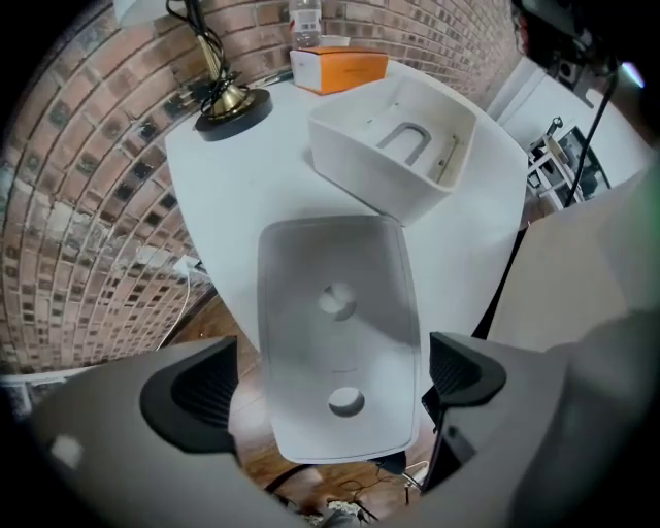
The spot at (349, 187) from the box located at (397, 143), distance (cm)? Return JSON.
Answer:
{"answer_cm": 13.3}
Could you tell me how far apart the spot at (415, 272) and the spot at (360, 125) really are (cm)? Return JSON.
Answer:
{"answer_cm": 24.5}
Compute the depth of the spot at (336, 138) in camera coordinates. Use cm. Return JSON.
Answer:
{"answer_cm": 11.7}
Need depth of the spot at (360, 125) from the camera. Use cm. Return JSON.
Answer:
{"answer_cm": 20.3}
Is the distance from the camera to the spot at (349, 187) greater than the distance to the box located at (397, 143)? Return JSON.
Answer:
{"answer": false}
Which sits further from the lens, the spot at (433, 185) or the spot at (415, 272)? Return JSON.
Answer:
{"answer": "spot at (415, 272)"}
